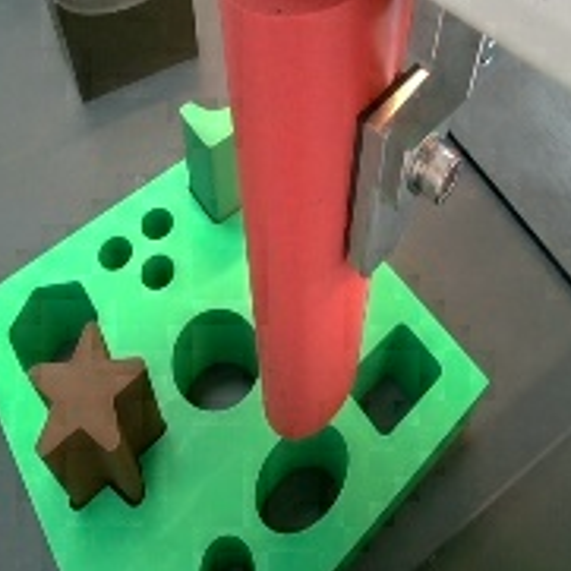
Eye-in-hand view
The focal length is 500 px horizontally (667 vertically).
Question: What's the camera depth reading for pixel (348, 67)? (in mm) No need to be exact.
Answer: approximately 100 millimetres

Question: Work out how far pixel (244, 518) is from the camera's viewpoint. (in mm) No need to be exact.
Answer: approximately 249 millimetres

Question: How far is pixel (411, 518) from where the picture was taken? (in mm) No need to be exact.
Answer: approximately 299 millimetres

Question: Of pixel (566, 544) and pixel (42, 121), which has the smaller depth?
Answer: pixel (566, 544)

